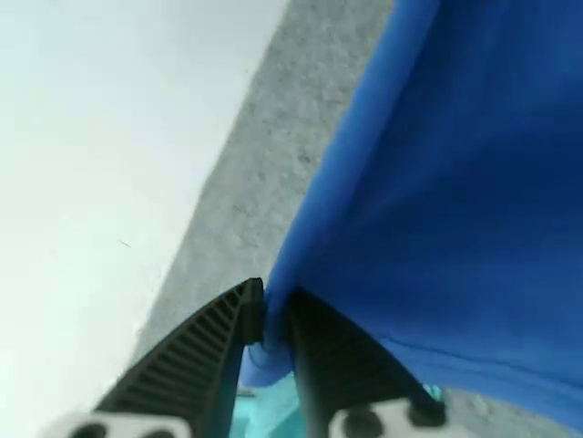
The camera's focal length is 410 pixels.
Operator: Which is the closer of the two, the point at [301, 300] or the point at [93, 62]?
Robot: The point at [301, 300]
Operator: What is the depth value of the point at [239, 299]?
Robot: 4.8 in
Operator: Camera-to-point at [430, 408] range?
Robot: 3.0 in
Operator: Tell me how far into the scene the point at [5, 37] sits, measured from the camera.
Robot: 9.1 in
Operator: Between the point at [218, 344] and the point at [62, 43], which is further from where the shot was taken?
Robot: The point at [62, 43]
